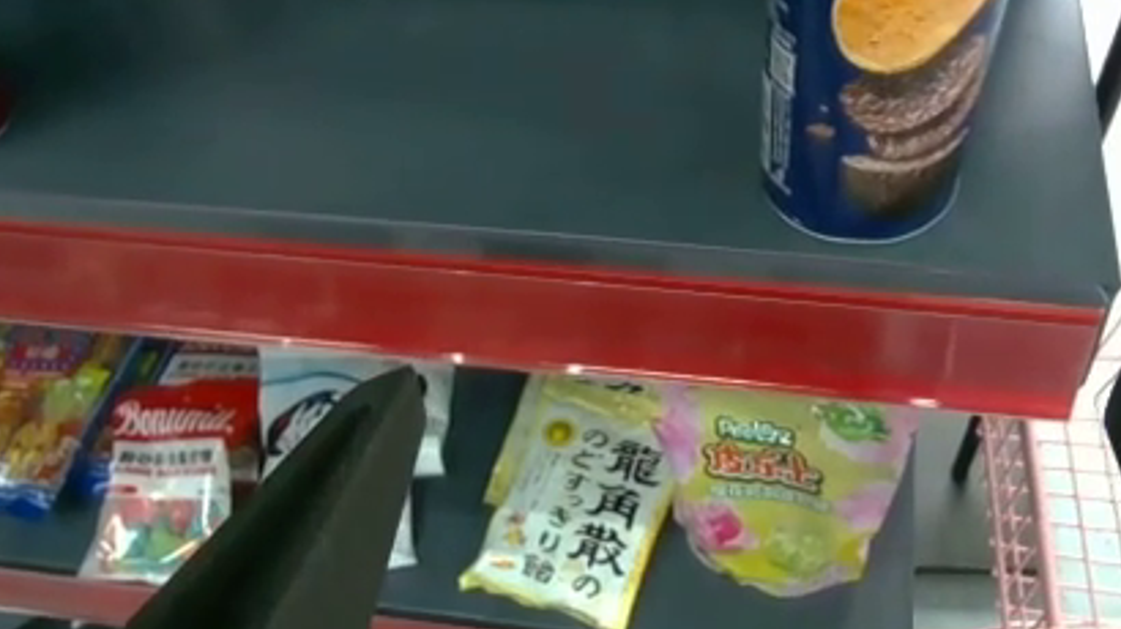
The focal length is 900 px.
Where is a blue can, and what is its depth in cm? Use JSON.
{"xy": [887, 4], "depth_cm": 21.3}
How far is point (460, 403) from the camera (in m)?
0.767
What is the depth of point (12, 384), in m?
0.763
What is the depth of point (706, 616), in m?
0.663
